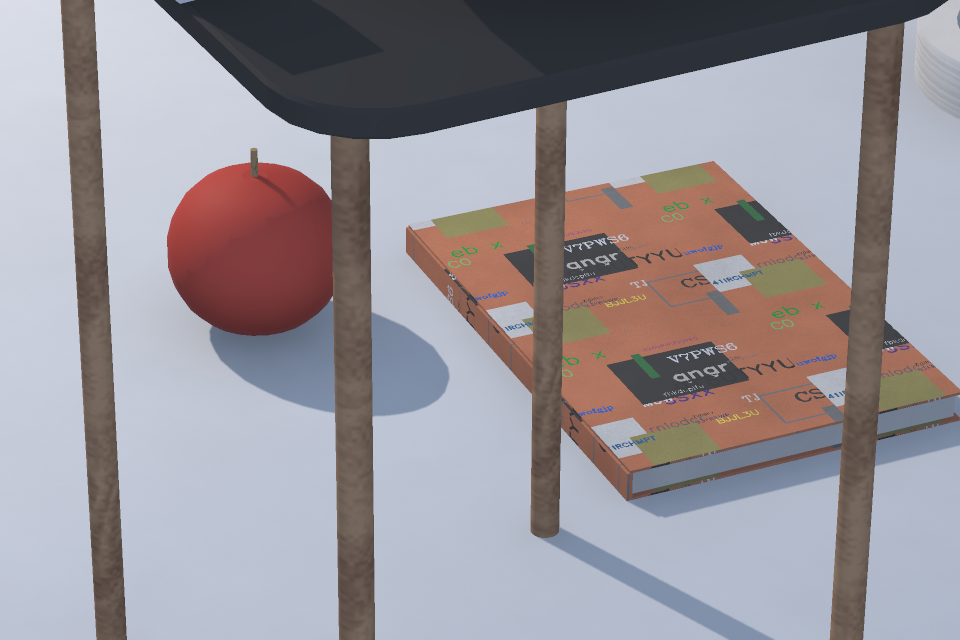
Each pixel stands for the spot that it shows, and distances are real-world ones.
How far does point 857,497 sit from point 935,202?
407mm

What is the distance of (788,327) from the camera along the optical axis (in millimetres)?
1305

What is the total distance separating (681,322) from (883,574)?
0.151 meters

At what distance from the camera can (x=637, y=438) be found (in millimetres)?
1241

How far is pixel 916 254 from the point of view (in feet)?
4.508

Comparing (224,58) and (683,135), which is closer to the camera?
(224,58)

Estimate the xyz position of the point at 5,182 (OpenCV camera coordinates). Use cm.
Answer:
(-17.9, -5.2, 141.9)

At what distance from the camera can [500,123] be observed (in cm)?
146.4

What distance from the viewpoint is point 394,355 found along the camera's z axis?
130.9 cm

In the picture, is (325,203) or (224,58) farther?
(325,203)

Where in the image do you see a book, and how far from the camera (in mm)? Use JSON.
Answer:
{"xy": [678, 328], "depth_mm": 1304}

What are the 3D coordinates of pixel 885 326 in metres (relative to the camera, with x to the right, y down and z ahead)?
(0.141, 0.002, 1.306)

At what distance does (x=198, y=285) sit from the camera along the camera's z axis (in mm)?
1294

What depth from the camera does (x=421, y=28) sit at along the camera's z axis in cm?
90.5

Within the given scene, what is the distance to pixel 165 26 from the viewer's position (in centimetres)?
153.8

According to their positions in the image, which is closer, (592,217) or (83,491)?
(83,491)

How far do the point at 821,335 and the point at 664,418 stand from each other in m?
0.079

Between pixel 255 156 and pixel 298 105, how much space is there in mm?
425
